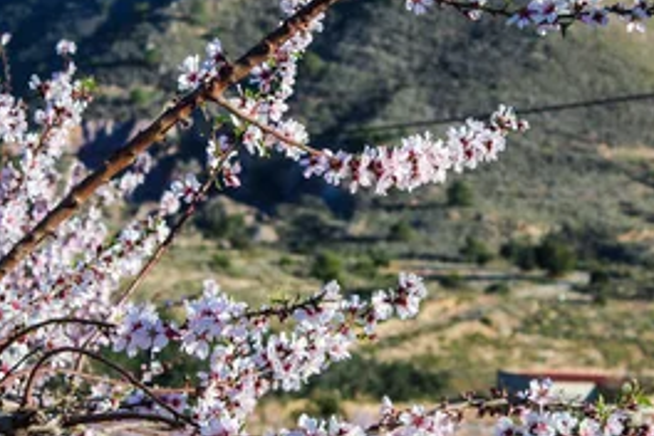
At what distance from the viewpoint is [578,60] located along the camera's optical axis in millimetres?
73607

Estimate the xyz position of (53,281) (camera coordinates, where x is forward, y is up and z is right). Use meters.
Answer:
(6.46, -0.33, -1.45)

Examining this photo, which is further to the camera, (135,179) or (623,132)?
(623,132)

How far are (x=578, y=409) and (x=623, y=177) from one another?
6225 cm

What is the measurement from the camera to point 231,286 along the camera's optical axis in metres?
45.2

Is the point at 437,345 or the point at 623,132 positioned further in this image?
the point at 623,132

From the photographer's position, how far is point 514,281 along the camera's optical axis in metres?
52.6

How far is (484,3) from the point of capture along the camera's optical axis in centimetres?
347

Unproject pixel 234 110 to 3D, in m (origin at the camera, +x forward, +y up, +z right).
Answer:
(3.31, 0.29, -0.25)

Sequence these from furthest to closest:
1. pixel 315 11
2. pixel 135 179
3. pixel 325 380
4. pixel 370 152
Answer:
pixel 325 380 > pixel 135 179 > pixel 370 152 > pixel 315 11

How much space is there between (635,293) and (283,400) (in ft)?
74.5

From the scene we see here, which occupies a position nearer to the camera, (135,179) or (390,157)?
(390,157)

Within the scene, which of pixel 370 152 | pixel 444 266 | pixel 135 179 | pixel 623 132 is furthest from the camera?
pixel 623 132

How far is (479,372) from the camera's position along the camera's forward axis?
38.8 meters

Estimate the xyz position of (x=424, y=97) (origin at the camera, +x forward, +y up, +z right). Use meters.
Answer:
(70.09, 6.81, 5.54)

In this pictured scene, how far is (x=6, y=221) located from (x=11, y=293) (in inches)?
42.3

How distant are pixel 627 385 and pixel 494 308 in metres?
44.3

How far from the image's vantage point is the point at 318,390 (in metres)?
35.5

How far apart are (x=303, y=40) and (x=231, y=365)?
1.13 meters

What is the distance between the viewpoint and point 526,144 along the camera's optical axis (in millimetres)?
67885

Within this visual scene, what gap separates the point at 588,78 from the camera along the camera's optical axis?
235ft

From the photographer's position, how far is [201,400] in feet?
12.7

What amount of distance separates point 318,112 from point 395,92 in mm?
4653
